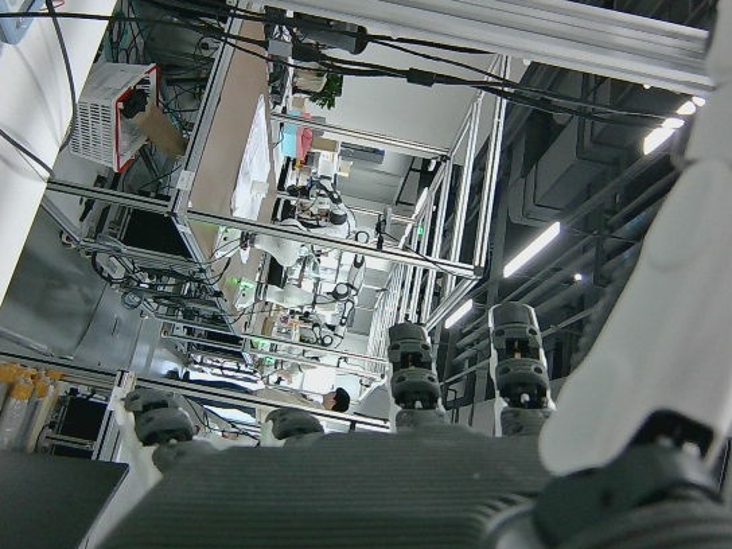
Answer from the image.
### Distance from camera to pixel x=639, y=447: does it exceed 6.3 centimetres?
Yes

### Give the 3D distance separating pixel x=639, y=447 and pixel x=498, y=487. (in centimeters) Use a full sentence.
A string stretched from pixel x=639, y=447 to pixel x=498, y=487 would measure 2.8 centimetres.

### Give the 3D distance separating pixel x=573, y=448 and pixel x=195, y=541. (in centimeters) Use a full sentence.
The segment joining pixel x=573, y=448 and pixel x=195, y=541 has a length of 6.1 centimetres.

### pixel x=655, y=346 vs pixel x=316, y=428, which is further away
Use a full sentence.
In this photo, of pixel x=655, y=346 and pixel x=316, y=428, the more distant one is pixel x=316, y=428.

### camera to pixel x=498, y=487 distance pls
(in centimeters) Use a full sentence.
The depth of pixel x=498, y=487 is 11.2 centimetres.

